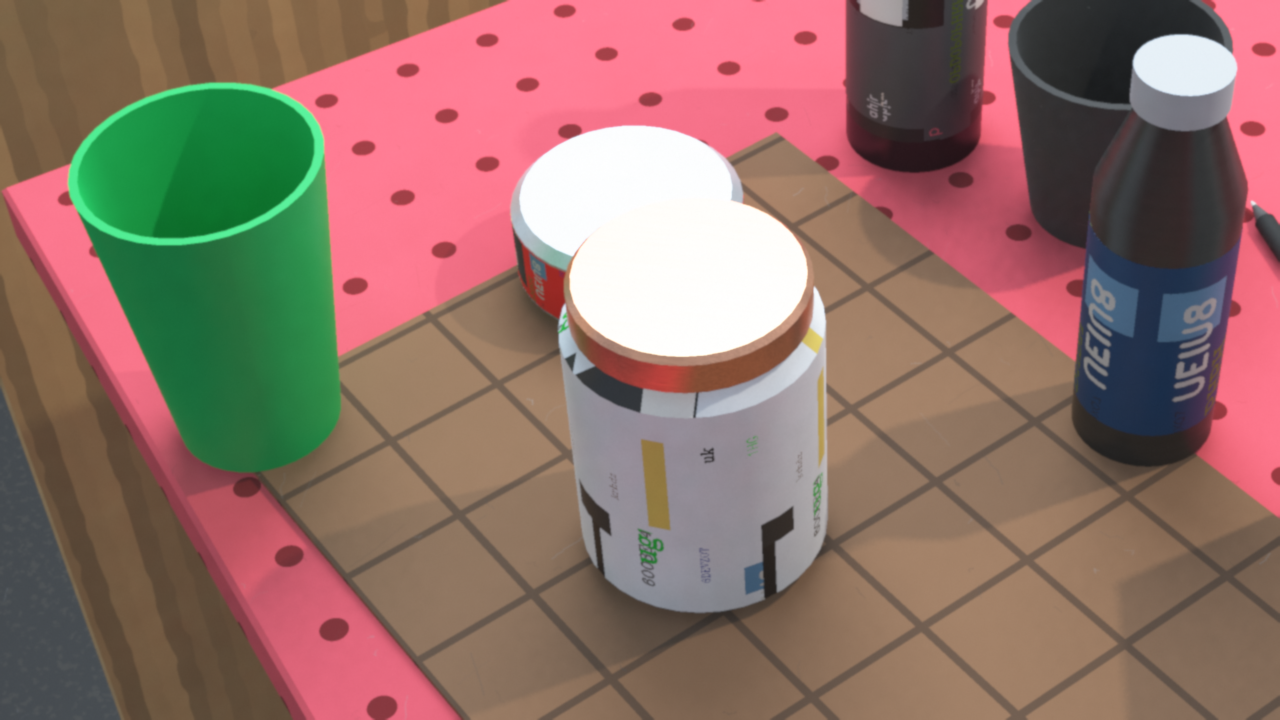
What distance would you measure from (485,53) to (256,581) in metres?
0.294

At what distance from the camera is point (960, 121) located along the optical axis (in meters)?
0.876

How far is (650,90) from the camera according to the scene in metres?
0.935

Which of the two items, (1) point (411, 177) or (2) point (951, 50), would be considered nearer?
(2) point (951, 50)

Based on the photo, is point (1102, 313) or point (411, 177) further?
point (411, 177)

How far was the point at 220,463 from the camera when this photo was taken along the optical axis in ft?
2.589

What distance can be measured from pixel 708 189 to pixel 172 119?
193 mm

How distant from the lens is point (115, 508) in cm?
127.9

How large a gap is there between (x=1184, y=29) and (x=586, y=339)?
29.6 centimetres

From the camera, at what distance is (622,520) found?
70.7 centimetres

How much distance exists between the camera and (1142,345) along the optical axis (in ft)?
2.389

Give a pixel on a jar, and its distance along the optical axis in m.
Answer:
(696, 403), 0.664 m

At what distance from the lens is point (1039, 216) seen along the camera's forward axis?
33.70 inches

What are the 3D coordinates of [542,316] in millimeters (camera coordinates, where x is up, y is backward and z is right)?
(16, -838, -36)

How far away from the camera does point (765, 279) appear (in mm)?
675

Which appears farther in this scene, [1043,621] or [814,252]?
[814,252]

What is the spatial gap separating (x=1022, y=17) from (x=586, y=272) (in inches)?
9.22

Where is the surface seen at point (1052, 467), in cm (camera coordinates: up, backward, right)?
(-3.6, -76.8, 13.8)
